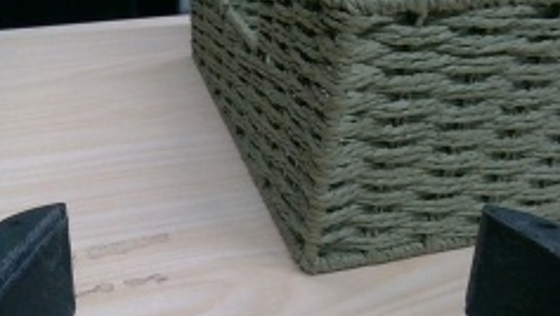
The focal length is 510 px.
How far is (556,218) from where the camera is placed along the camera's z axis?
0.278 meters

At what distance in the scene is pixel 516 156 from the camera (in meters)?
0.246

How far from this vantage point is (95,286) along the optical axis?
225 millimetres

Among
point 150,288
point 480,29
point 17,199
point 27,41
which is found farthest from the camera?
point 27,41

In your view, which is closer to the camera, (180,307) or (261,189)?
(180,307)

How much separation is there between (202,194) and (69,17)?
1.077 metres

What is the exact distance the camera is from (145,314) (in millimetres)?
214

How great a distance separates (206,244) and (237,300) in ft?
0.129

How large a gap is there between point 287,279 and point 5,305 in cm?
17.7

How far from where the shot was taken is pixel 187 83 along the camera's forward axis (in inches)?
15.48

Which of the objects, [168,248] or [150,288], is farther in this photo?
[168,248]

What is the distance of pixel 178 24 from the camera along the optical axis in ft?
1.608

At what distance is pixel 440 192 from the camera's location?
0.241 meters

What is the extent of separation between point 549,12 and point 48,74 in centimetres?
33.5

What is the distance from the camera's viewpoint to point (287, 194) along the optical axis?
0.814ft

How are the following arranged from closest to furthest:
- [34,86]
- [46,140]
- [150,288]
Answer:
[150,288], [46,140], [34,86]

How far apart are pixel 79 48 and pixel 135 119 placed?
134 millimetres

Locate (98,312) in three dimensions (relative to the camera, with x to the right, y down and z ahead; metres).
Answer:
(-0.080, 0.067, 0.213)

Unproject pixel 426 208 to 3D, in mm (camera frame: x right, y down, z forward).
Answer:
(67, 24, 243)

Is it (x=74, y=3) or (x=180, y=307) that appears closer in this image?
(x=180, y=307)

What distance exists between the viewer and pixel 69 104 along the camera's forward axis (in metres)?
0.355

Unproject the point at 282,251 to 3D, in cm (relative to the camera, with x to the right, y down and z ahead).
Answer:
(0.1, 4.7, 25.4)

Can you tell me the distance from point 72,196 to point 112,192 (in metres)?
0.022
